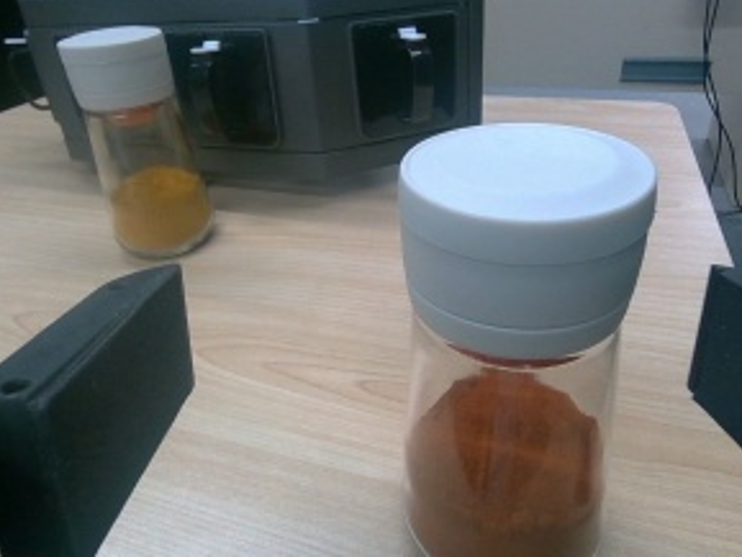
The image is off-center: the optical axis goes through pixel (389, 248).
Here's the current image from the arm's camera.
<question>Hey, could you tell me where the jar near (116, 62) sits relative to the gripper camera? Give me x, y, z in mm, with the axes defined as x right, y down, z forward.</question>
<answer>(-174, -119, 355)</answer>
